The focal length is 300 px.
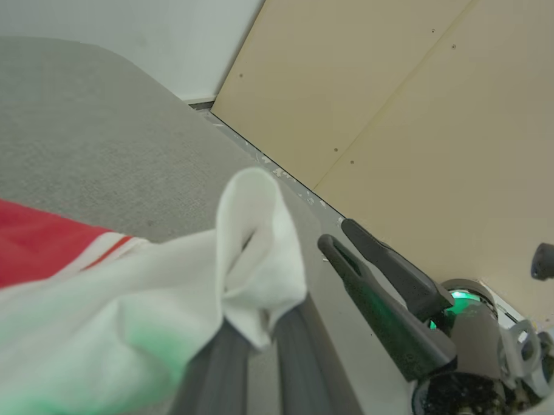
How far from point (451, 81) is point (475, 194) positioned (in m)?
0.46

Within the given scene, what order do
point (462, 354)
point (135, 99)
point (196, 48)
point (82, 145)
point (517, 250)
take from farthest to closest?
point (517, 250) → point (196, 48) → point (135, 99) → point (82, 145) → point (462, 354)

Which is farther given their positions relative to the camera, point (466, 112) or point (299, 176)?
point (299, 176)

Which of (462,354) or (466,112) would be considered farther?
(466,112)

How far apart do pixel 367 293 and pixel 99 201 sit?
8.14 inches

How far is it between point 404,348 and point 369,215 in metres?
1.33

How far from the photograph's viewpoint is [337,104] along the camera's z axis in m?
1.24

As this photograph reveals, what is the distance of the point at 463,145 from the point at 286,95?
72.4 centimetres

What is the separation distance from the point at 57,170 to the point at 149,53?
751 millimetres

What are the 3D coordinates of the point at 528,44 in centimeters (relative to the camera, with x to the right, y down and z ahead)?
(81.8, -52.9, 96.3)

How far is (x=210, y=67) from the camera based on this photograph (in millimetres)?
1167

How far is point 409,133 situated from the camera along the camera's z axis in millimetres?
1206

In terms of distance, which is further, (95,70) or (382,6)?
(382,6)

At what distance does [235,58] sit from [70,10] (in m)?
0.83

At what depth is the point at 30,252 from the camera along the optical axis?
0.17 meters

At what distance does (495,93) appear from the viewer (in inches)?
41.52

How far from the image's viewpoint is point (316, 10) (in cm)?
111.0

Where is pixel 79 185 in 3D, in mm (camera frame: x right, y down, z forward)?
(-157, -18, 226)

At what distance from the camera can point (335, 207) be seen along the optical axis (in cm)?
145.1

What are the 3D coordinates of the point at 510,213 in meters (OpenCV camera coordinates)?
(0.913, 0.024, 1.212)

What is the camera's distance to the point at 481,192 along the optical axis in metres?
1.21

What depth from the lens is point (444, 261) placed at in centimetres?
137.3

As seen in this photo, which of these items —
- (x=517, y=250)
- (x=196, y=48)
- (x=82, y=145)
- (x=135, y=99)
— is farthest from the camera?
(x=517, y=250)
